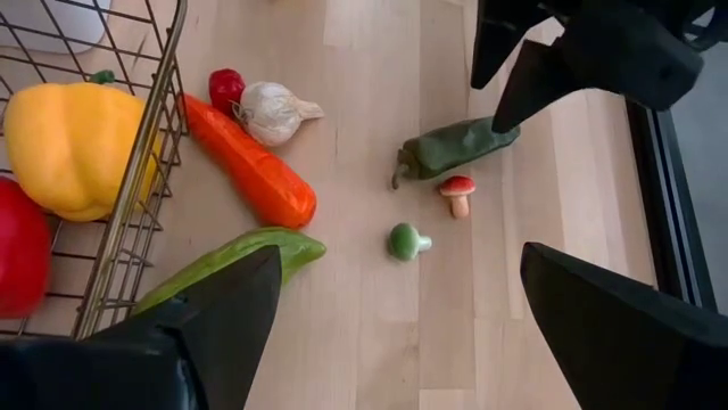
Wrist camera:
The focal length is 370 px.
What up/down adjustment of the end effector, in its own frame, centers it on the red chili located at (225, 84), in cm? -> The up/down offset of the red chili located at (225, 84) from the tool axis, in gripper coordinates, is 4.4 centimeters up.
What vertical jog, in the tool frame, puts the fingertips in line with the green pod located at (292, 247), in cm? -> The TCP, moving up or down in the gripper's own frame to center on the green pod located at (292, 247), needs to go 5.8 centimeters down.
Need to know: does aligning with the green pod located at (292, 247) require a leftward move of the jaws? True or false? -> true
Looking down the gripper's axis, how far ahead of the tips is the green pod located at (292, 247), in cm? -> About 12.6 centimeters, forward only.
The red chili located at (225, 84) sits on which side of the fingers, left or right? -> It's left for the red chili located at (225, 84).
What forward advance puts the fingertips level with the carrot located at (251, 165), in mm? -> About 160 millimeters, forward only.
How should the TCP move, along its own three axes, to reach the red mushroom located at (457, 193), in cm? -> It's 7.0 centimeters to the right, 4.2 centimeters down and 19.5 centimeters forward.
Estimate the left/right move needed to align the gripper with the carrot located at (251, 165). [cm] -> Should be 8.9 centimeters to the left.
